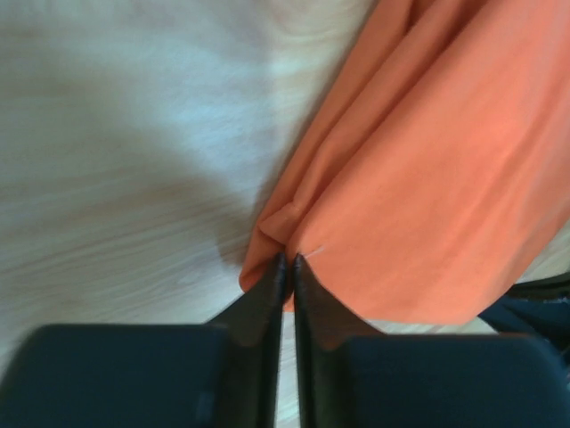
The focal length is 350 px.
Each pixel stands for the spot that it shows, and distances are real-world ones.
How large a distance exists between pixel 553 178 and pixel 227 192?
0.23 meters

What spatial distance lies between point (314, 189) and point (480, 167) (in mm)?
102

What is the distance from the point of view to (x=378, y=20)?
0.406ft

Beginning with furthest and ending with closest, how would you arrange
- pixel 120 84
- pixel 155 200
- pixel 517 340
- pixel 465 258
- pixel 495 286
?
pixel 495 286 → pixel 465 258 → pixel 155 200 → pixel 120 84 → pixel 517 340

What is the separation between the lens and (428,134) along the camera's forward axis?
0.484 feet

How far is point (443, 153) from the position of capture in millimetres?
162

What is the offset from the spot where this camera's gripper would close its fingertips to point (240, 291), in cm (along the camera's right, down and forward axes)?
(-2.2, 1.4, 1.0)

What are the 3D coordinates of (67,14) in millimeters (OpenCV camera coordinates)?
(-54, -48, 82)

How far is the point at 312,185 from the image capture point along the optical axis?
137 mm

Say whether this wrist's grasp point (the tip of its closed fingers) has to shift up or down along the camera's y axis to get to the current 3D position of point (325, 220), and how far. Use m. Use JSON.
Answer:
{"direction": "up", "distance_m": 0.019}

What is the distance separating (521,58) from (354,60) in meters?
0.09

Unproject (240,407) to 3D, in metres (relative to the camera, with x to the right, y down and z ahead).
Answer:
(-0.006, 0.023, 0.041)

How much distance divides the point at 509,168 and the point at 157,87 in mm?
190

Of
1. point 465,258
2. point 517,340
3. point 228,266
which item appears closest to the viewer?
point 517,340

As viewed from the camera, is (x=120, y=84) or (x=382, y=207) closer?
(x=120, y=84)

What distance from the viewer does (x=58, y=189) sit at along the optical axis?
9.9cm

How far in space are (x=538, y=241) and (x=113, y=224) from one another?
0.981 ft

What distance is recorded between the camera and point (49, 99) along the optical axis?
88 millimetres

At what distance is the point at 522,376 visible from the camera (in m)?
0.03

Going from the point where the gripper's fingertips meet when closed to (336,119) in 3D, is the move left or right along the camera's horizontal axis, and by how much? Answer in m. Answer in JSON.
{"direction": "right", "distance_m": 0.019}

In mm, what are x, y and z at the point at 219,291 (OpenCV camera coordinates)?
(-31, 33, 152)

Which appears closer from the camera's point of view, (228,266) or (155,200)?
(155,200)

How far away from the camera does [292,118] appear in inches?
5.11

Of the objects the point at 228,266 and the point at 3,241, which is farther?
the point at 228,266

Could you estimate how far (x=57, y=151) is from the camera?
95 mm

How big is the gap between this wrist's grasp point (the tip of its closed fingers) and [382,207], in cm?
5.0

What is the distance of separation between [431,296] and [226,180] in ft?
0.53
